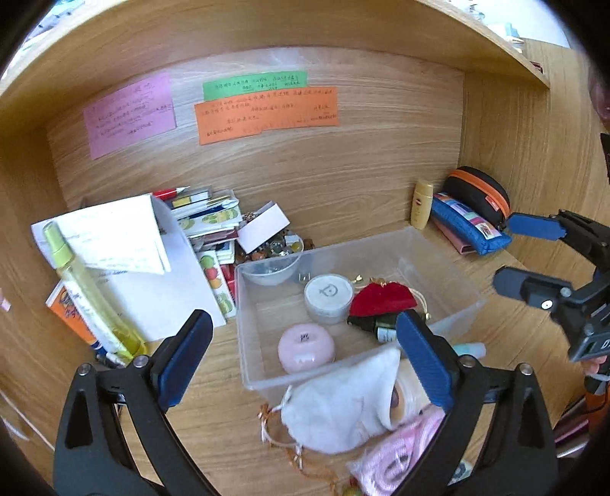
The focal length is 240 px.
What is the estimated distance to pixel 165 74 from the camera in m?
0.197

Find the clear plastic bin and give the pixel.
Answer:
[406, 264]

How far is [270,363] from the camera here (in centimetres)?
24.9

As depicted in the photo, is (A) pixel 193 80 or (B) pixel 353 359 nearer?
(B) pixel 353 359

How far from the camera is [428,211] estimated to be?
1.353 feet

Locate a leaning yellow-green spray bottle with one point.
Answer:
[88,290]

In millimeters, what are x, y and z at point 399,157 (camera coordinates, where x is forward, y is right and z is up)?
(390, 177, 170)

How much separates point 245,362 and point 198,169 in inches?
10.10

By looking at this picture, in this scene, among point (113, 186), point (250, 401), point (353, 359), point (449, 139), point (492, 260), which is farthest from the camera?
point (449, 139)

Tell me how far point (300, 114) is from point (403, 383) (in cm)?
34.4

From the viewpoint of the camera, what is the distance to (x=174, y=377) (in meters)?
0.065

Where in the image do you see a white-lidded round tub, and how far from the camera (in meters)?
(328, 296), 0.287 meters

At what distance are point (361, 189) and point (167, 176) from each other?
319 mm

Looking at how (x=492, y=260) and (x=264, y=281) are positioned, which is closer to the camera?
(x=264, y=281)

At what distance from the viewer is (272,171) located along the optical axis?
334 mm

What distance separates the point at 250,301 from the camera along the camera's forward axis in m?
0.299

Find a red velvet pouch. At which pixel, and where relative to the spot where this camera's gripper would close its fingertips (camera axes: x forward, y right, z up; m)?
(381, 300), offset (0.133, 0.091, -0.026)

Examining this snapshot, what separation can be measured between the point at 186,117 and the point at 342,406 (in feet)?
1.165

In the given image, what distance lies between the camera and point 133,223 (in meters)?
0.144

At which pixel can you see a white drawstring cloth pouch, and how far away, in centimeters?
[343,405], 14.0 centimeters

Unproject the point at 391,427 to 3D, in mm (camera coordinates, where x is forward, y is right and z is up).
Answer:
(153, 77, -159)

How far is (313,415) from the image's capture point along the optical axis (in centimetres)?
14.2

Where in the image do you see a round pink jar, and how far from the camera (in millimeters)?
(305, 347), 216 millimeters
